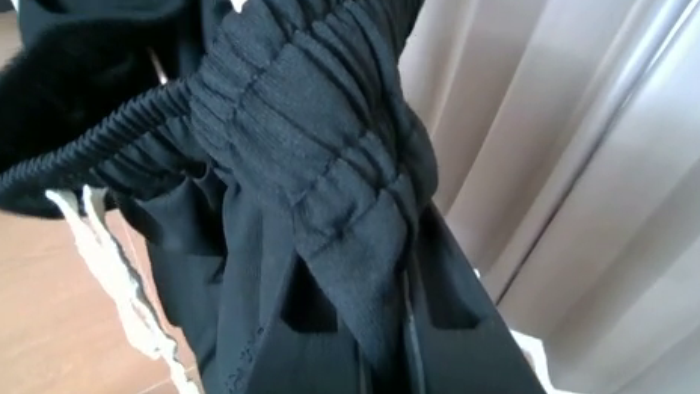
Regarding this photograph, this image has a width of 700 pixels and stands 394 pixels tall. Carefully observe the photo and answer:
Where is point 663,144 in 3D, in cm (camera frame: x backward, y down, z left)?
(-87.5, -9.3, -55.2)

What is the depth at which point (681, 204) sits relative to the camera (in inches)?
34.78

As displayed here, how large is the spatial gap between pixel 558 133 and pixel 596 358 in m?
0.571

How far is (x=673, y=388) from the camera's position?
1041 millimetres

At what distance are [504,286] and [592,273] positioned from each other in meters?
0.282

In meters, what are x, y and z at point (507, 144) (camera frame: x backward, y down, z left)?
(-1.197, -0.127, -0.381)

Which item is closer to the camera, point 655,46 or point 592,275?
point 655,46

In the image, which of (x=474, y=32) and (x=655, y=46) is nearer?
(x=655, y=46)

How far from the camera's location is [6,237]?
1351 millimetres

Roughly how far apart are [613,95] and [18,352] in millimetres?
1436

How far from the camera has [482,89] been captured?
3.939 feet

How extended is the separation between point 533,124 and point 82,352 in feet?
4.002

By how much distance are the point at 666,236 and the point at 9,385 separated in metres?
1.455

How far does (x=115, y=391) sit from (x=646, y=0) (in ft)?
4.430

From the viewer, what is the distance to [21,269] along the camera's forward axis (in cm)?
129.3

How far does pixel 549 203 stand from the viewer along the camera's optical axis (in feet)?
3.666

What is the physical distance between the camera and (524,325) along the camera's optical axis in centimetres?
140.1

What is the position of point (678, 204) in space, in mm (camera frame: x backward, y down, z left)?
(-886, 14, -585)

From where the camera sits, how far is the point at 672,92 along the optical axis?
0.826 metres

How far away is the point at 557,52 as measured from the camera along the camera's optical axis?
3.194 ft
